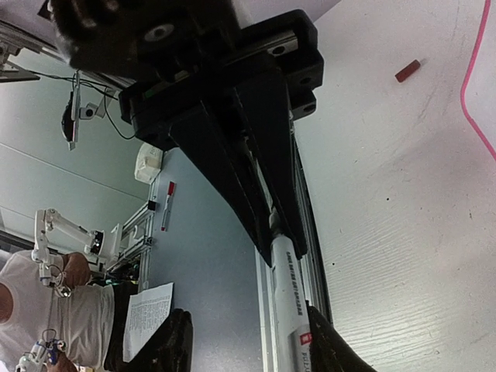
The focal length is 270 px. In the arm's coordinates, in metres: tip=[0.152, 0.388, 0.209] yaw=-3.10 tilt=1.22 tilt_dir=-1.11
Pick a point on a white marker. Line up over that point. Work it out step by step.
White marker: pixel (288, 287)
Where the gripper would land: (401, 314)
Gap right in the picture ≈ 0.020 m, ignoring height (the point only appears left of the landing spot because of the viewpoint)
Gap up in the picture ≈ 0.010 m
Picture right, in the arm's axes = (cos(yaw), sin(yaw)) = (cos(-3.10), sin(-3.10)) = (-0.999, -0.042)
Picture up, in the arm's axes = (-sin(yaw), cos(yaw)) = (0.042, -0.999)
Move = gap right · picture right + gap up · picture up = 0.020 · (-0.999, -0.042) + 0.010 · (0.042, -0.999) = (-0.020, -0.011) m
New position = tip + move = (0.152, 0.388) + (-0.020, -0.011) = (0.132, 0.377) m
Distance to move = √((-0.020)² + (-0.011)²) = 0.023 m
Lined up before moving (within 0.02 m)? 0.023 ≥ 0.02, so no
